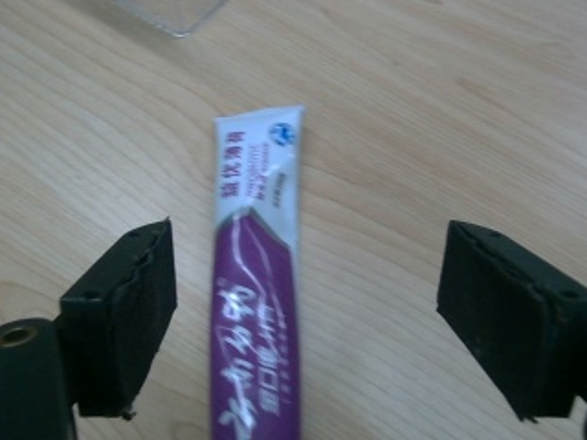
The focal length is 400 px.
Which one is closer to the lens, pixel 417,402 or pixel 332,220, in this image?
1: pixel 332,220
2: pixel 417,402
2: pixel 417,402
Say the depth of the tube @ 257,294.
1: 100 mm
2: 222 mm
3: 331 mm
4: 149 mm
4: 149 mm
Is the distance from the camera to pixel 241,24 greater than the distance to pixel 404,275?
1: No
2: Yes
2: Yes
